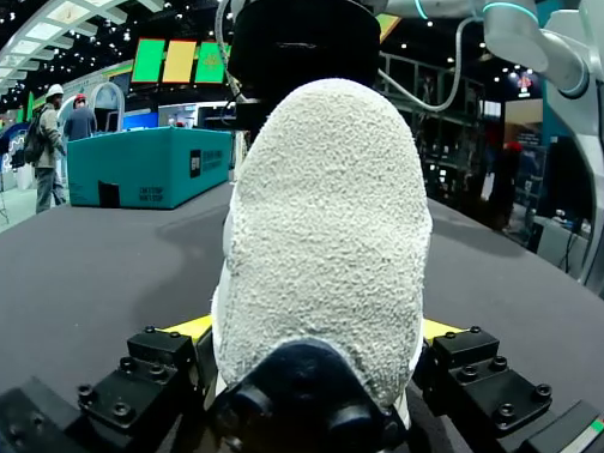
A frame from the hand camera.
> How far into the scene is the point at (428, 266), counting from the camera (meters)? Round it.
roughly 0.25 m
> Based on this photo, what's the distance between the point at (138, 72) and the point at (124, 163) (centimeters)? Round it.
roughly 588 cm
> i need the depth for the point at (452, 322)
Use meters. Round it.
roughly 0.15 m
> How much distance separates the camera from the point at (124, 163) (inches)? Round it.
roughly 14 in
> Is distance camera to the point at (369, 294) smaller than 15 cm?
yes
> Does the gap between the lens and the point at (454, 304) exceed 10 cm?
yes
